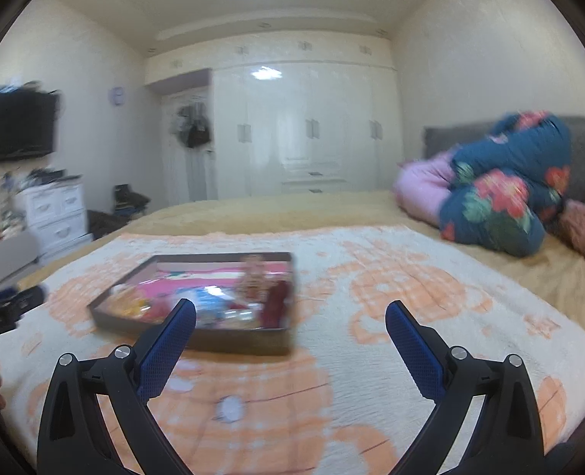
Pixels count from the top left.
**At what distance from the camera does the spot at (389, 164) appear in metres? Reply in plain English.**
The depth of the spot at (389, 164) is 2.64 m.

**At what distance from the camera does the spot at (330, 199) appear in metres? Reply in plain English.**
The depth of the spot at (330, 199) is 1.39 m.

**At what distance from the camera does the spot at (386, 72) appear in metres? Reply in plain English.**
The depth of the spot at (386, 72) is 2.31 m.

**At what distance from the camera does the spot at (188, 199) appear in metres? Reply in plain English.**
The depth of the spot at (188, 199) is 3.23 m.

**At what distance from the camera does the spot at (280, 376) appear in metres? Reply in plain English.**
The depth of the spot at (280, 376) is 0.20 m.

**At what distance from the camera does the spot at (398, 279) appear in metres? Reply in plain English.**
The depth of the spot at (398, 279) is 0.37 m.

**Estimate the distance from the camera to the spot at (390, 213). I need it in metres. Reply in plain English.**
The depth of the spot at (390, 213) is 0.94 m.

